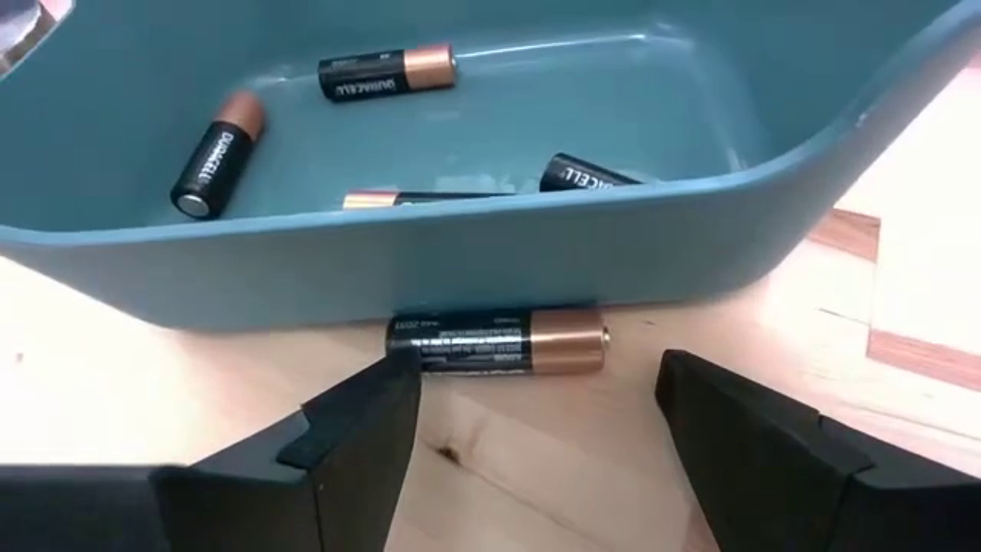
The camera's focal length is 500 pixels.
[request] If this photo were flipped horizontally, left to right, would the Duracell battery near x=203, y=190 be on the left or right side of the black-and-copper battery near x=396, y=71?
[reply] right
[request] If the black-and-copper battery near x=396, y=71 and the Duracell battery near x=203, y=190 swapped places, would the black-and-copper battery near x=396, y=71 end up farther right in the picture?
[reply] no
